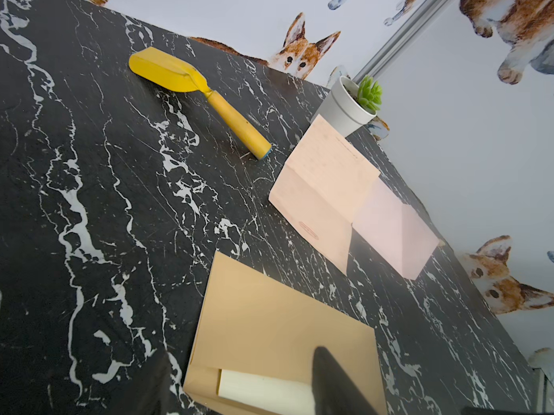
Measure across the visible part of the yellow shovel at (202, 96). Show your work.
Actual span ≈ 19.0 cm
Endpoints: (139, 52), (270, 144)
Apparent span = sqrt((270 - 139)^2 + (144 - 52)^2) = 160 px
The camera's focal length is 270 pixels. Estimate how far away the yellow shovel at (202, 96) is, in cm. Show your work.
Depth = focal length * actual span / apparent span = 270 * 19.0 / 160 = 32.1 cm
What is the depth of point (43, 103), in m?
0.233
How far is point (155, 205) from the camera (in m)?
0.243
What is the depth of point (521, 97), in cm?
52.5
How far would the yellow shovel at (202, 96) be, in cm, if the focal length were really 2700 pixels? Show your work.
Depth = focal length * actual span / apparent span = 2700 * 19.0 / 160 = 320.6 cm
